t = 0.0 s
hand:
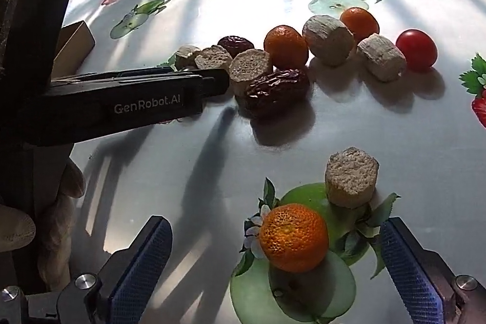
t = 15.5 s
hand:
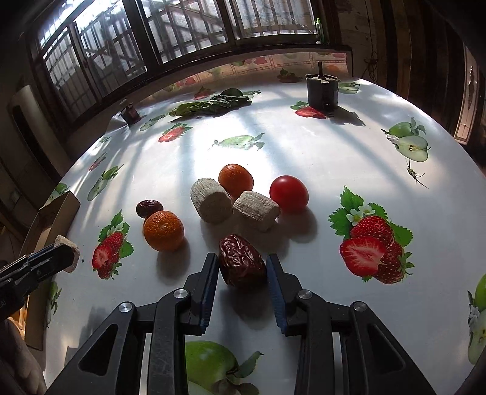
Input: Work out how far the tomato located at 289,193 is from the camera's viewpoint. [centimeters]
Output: 13.8 cm
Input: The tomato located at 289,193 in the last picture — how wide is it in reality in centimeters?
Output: 3.4 cm
